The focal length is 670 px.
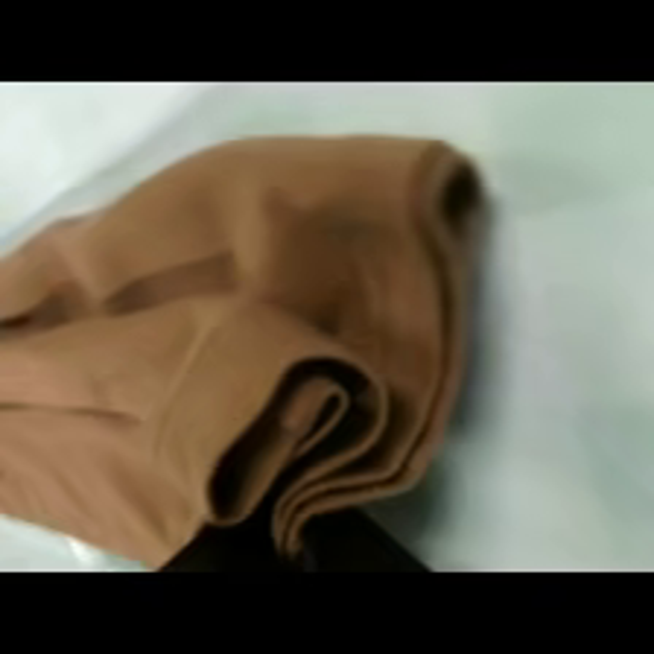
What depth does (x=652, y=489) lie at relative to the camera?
0.458 feet

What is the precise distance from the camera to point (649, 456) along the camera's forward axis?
0.453ft
